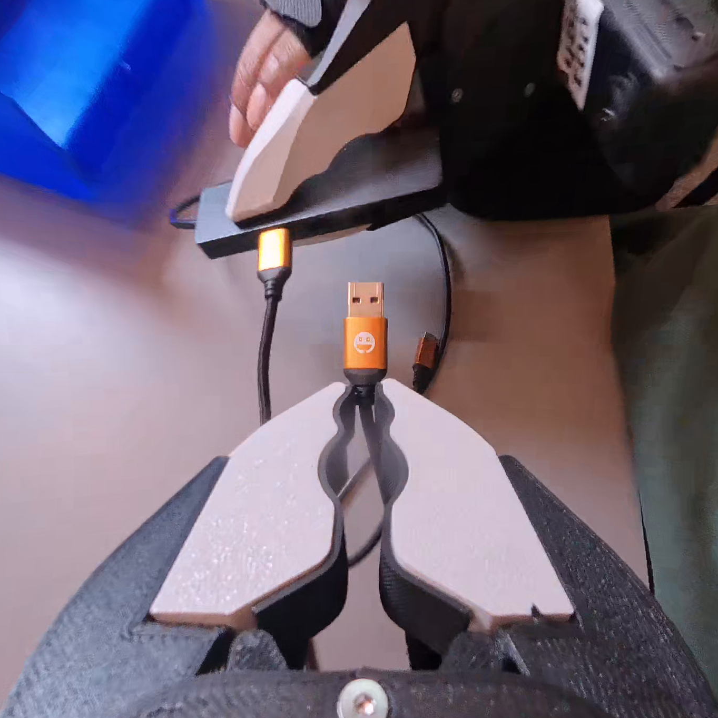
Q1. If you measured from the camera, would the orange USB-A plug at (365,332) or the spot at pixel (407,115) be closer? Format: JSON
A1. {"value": "orange USB-A plug at (365,332)"}

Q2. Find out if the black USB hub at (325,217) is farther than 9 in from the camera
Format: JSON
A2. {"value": false}

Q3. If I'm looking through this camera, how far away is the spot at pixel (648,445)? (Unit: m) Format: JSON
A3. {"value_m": 0.24}

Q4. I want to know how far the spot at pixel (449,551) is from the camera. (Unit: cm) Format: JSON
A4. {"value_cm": 7}

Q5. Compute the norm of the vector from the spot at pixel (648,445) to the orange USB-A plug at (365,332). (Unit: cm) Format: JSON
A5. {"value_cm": 20}

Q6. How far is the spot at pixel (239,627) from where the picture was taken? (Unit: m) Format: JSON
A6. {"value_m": 0.06}

